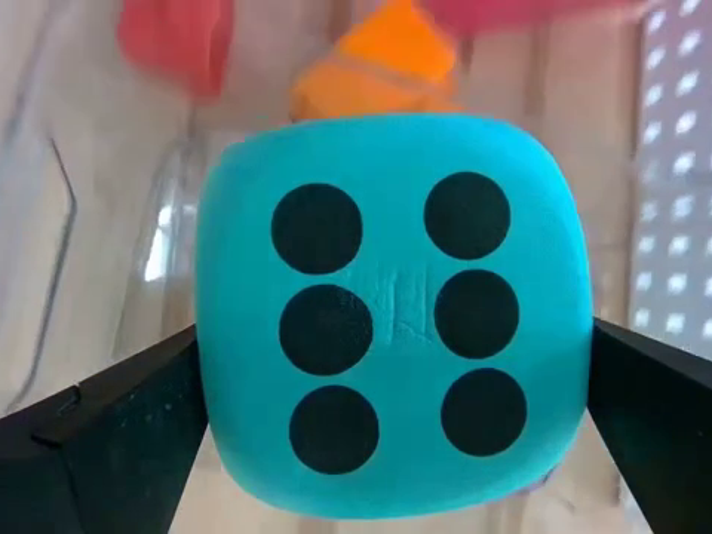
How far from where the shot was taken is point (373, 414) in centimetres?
9.2

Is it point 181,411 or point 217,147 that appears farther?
point 217,147

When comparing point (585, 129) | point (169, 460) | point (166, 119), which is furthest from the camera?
point (585, 129)

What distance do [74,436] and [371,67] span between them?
17.6cm

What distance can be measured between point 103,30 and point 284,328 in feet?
0.58

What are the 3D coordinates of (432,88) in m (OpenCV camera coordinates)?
(0.033, -0.076, 0.206)

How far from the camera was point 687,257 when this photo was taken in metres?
0.23

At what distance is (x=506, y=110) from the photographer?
0.812 feet

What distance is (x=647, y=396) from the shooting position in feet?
0.27

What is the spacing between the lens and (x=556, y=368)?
93 mm

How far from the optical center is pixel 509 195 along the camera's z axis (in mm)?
92

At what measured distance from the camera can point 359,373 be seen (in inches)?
3.59

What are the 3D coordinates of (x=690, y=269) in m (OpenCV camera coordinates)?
(0.163, 0.001, 0.231)

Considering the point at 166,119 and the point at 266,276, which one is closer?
the point at 266,276

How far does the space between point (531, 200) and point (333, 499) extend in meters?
0.07

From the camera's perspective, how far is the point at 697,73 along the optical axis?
0.23 meters

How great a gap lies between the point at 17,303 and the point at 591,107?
29.1 cm

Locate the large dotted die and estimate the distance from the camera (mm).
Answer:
(390, 312), 91 mm
